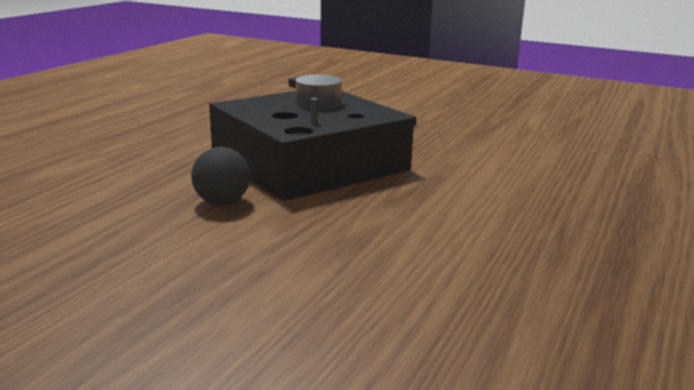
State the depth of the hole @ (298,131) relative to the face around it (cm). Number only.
0.4
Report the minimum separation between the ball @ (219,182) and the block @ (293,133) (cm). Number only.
1.7
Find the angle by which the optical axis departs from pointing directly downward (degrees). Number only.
67
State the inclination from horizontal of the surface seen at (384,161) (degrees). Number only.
90
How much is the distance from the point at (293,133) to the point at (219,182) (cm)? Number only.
7.4
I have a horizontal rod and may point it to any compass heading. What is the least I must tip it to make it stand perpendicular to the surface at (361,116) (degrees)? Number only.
84
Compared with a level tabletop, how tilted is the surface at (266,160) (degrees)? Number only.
90
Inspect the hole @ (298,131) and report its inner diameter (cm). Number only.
2.1
